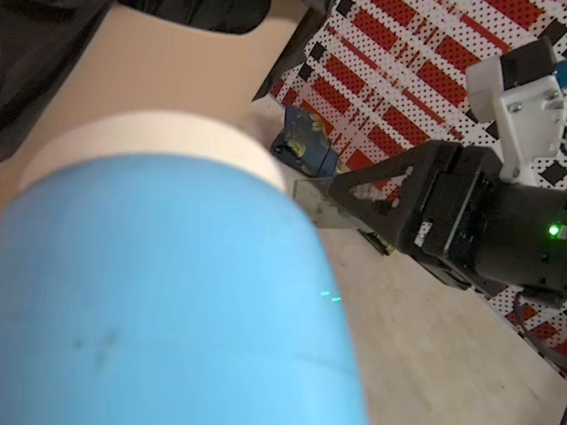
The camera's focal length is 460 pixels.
- Is the camera more than 60 inches away from pixel (x=364, y=35)?
= No.
- Estimate the camera's range to pixel (x=525, y=63). (in inches) Just the number.
= 14.3
- distance from pixel (x=525, y=63) to pixel (x=434, y=173), in inches? Just the number.
= 3.7
- Estimate how far from the lens pixel (x=379, y=96) is. (in inches) Just the number.
= 30.3
- Find the distance between pixel (x=434, y=173) and the camera. (in inches) Just the number.
= 12.9
- If I drew a straight line from pixel (x=561, y=329) to pixel (x=364, y=35), how long would it be, in inches? Just the number.
= 18.0
- Is the camera more than 40 inches away from pixel (x=561, y=329)?
= No.
